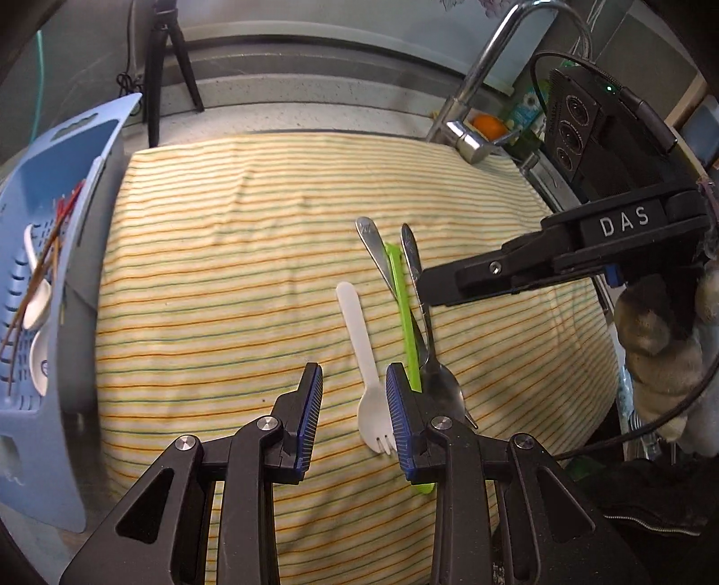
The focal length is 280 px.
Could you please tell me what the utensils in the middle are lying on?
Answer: They are lying on a striped cloth.
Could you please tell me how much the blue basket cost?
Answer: Sorry, I can't tell its price.
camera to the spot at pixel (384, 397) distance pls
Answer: Around 156mm.
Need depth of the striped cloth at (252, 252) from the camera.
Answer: Around 179mm.
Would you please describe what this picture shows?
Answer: A black gripper is held over a striped cloth with white, green and metal utensils on it, with a blue basket on the left and a faucet in the background.
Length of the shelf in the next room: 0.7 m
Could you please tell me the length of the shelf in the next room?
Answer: The shelf in the next room is 0.7 m long.
